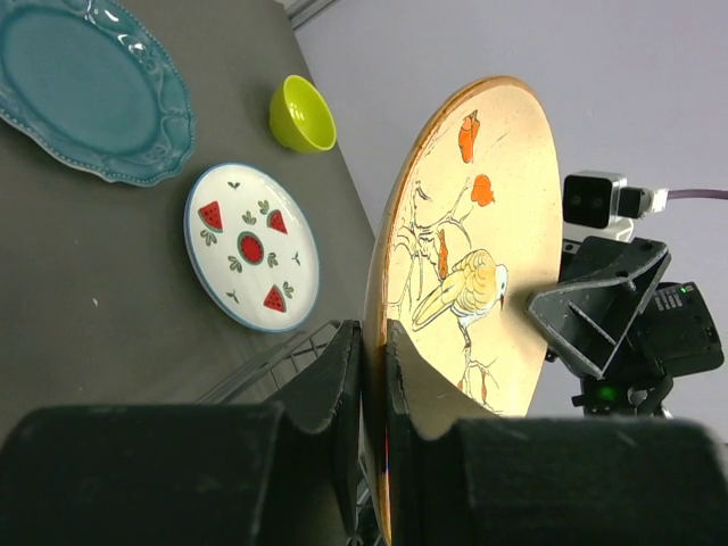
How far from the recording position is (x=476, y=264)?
0.689 feet

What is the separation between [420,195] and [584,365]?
18.4 cm

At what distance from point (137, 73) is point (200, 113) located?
0.08 m

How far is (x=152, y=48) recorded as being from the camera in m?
0.46

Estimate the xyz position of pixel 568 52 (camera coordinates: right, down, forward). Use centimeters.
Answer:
(29.3, -32.6, 64.9)

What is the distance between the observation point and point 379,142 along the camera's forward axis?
31.52 inches

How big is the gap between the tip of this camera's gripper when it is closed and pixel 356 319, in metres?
0.54

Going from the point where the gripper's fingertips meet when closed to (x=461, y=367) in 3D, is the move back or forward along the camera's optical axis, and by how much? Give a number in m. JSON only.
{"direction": "forward", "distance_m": 0.065}

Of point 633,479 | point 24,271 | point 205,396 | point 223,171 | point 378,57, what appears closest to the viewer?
point 633,479

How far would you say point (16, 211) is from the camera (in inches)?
13.05

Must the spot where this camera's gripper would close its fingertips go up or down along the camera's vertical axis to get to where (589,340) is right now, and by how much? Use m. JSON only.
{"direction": "down", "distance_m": 0.025}

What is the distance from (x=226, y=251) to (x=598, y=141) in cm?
55.7

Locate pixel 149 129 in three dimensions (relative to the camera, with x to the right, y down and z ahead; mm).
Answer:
(-224, -147, 447)

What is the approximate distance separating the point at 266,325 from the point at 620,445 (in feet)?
1.61

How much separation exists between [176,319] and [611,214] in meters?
0.39

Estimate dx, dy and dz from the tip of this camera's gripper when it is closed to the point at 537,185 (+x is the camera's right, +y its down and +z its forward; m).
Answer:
(0.086, -0.065, 0.081)

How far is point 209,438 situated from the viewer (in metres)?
0.03

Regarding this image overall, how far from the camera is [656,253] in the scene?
290 millimetres

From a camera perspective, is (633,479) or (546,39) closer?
(633,479)

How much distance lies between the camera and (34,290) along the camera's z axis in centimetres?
32.6

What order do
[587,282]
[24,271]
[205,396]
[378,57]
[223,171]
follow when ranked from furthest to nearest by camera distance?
[378,57] → [223,171] → [205,396] → [24,271] → [587,282]

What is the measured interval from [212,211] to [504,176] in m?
0.36

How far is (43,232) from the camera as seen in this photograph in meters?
0.34

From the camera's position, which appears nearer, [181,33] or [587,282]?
[587,282]

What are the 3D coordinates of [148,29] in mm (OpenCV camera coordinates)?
(-249, -275, 493)

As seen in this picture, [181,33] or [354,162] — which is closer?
[181,33]

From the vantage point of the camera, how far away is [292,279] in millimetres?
568
